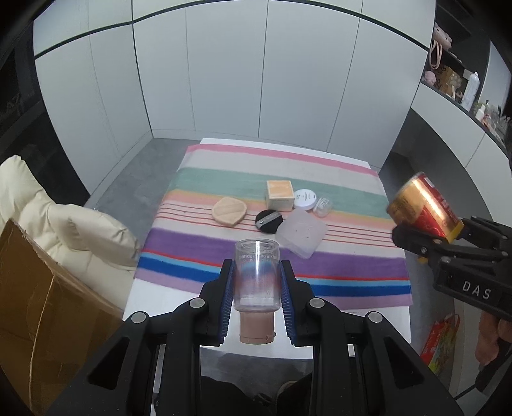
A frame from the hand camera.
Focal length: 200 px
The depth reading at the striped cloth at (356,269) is 33.7 centimetres.
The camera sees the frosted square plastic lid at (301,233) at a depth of 35.4 centimetres.
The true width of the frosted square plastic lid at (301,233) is 8.0 centimetres.
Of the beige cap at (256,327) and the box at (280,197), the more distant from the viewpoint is the box.
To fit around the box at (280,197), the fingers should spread 5.7 centimetres.
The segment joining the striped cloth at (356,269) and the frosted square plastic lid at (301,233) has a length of 13.5 centimetres.
